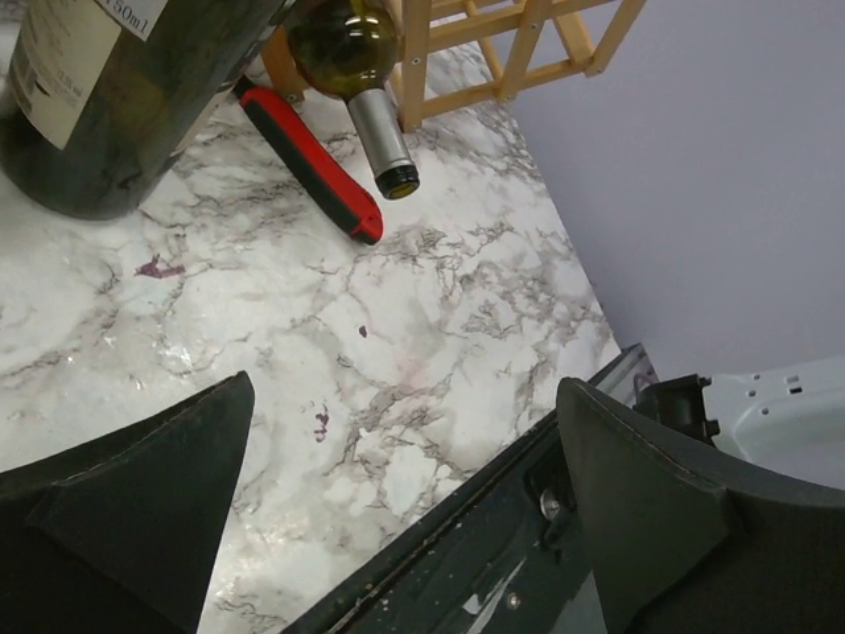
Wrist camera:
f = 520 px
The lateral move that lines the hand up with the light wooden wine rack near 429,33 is 0.9cm right.
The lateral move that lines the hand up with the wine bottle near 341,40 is 4.9cm left.
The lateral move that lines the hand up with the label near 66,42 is 12.7cm left.
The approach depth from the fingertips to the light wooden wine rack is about 32.9cm.
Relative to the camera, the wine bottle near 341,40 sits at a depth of 33.6cm.
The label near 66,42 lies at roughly 19.1cm from the camera.
